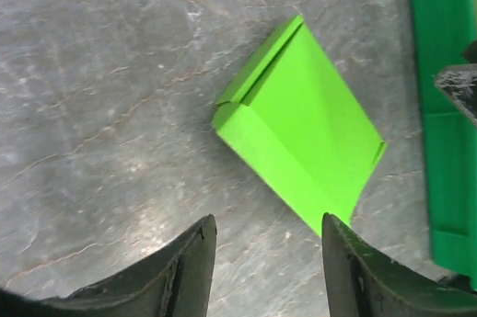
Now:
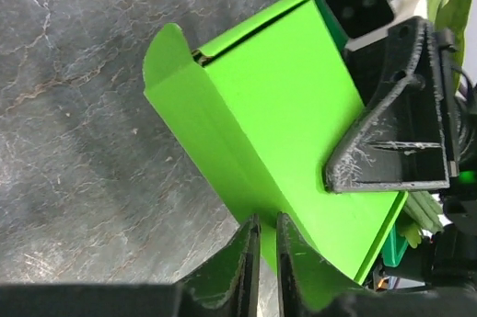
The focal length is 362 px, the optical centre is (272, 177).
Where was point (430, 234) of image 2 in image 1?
out of view
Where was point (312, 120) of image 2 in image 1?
moved
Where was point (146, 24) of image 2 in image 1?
[263, 38]
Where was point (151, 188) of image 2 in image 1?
hidden
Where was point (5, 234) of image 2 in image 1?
[151, 167]
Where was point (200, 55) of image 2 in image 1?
moved
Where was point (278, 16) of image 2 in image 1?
moved
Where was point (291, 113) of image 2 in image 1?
moved
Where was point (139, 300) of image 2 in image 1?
on the gripper
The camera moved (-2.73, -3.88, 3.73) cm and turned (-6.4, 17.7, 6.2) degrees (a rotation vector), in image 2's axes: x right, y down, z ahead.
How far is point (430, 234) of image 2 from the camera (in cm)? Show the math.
In image 1: out of view, so can't triangulate
Depth by eye ≈ 46.0 cm
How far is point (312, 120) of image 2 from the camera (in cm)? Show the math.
In image 1: it moved, so can't triangulate
Depth by eye ≈ 16.3 cm
